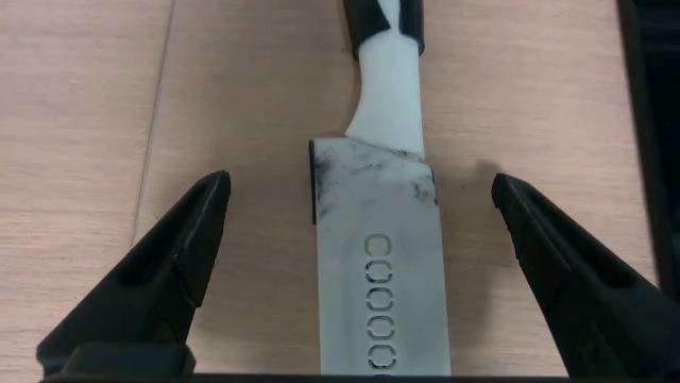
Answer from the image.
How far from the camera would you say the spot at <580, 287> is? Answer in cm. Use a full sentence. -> The spot at <580, 287> appears at a camera distance of 7.9 cm.
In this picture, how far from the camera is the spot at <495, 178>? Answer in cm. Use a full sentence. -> The z-distance from the camera to the spot at <495, 178> is 12.6 cm.
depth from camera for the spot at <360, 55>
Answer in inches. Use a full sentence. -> Measured from the camera, the spot at <360, 55> is 5.1 in away.
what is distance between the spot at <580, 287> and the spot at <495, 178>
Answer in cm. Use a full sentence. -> Between the spot at <580, 287> and the spot at <495, 178>, the distance is 5.5 cm.
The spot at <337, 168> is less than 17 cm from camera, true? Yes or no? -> Yes.
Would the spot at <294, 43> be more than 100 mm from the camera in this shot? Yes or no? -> Yes.
